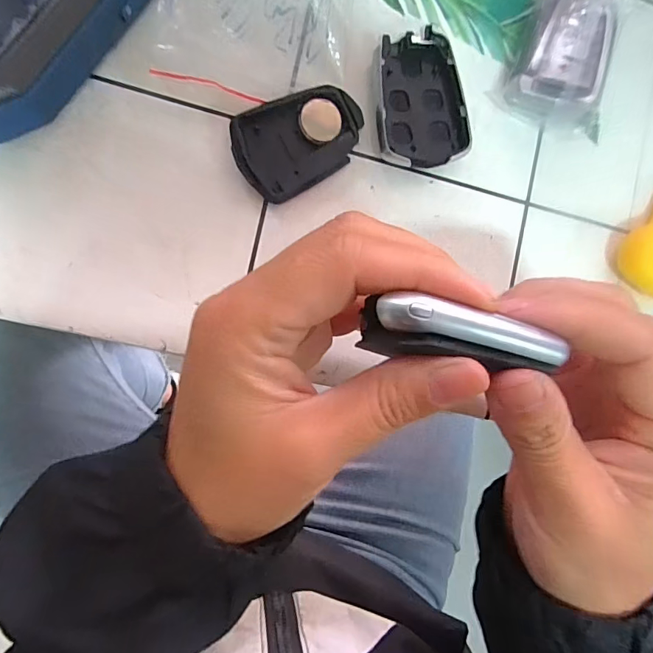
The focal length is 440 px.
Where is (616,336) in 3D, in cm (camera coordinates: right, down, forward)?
(7.8, 0.3, 11.7)

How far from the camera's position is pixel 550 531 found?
13.4cm

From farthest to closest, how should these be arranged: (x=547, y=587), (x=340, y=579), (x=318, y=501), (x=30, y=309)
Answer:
(x=318, y=501)
(x=340, y=579)
(x=30, y=309)
(x=547, y=587)

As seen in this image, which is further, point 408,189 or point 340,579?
point 340,579

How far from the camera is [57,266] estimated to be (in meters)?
0.175

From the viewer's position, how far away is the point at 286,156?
0.614 feet

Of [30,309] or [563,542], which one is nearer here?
[563,542]

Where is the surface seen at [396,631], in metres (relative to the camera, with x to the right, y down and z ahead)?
(0.032, 0.137, 0.196)

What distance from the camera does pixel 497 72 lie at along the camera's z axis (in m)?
0.210

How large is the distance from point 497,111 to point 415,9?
6.1cm

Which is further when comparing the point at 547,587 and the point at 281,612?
the point at 281,612

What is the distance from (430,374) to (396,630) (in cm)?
15.0

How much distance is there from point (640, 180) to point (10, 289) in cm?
29.3

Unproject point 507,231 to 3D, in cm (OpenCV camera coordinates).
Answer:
(8.6, -4.6, 20.9)

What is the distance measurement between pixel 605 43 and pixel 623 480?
7.80 inches

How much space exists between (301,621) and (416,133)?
23.1 centimetres

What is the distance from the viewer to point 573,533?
0.130m

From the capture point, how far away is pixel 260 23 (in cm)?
17.8

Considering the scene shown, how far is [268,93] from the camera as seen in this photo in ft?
0.630

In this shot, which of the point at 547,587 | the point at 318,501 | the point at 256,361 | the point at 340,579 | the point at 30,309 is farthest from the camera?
the point at 318,501

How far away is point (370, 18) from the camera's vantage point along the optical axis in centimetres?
19.9

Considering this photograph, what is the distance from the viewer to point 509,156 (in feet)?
0.693

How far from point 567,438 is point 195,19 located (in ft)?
0.657
